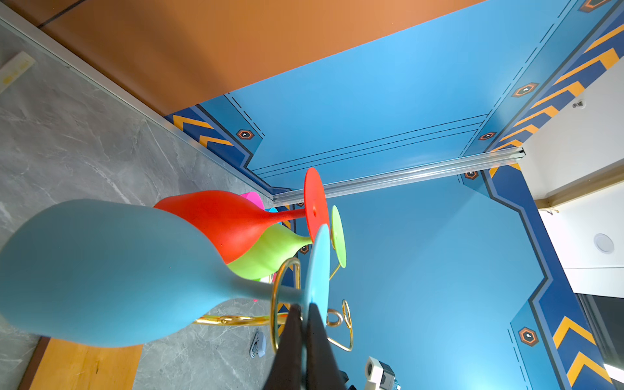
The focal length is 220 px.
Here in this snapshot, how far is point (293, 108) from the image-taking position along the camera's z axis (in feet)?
1.70

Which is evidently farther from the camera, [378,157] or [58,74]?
[378,157]

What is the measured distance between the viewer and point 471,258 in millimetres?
748

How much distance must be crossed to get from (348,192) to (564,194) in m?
2.27

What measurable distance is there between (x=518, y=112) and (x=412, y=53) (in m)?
0.43

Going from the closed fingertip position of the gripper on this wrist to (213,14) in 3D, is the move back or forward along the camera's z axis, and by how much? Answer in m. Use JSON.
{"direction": "forward", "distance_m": 0.225}

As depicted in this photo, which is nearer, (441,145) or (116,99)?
(116,99)

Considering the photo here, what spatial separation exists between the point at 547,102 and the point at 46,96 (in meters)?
1.02

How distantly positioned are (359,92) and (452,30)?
180 millimetres

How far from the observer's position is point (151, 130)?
440mm

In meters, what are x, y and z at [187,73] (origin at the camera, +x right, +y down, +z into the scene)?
(-0.217, -0.204, 0.406)

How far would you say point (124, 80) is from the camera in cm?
40.8

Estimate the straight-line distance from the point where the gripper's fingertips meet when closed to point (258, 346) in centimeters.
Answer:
67.0

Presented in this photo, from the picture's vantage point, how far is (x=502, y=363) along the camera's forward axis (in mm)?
649

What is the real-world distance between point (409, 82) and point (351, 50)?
16.3 centimetres

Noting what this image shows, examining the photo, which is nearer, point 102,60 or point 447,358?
point 102,60

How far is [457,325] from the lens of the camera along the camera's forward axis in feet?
2.32

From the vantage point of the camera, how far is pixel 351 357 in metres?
0.77

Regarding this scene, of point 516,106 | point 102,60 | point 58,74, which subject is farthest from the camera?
point 516,106

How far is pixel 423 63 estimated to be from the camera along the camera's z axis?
431mm

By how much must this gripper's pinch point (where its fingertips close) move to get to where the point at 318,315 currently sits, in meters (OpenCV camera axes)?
(0.006, -0.006, -0.010)

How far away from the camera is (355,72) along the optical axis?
0.44 meters

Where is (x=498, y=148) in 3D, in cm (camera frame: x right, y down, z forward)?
(68.8, -14.2, 77.4)

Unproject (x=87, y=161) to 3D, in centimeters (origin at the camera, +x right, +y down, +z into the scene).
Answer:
(-32.5, -4.1, 32.7)

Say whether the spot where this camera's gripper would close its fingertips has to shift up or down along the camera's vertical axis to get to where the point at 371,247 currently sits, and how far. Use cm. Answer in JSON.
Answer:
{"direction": "down", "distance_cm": 15.6}

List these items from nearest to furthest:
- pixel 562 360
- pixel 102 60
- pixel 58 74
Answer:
pixel 58 74, pixel 102 60, pixel 562 360

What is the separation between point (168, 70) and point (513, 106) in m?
0.81
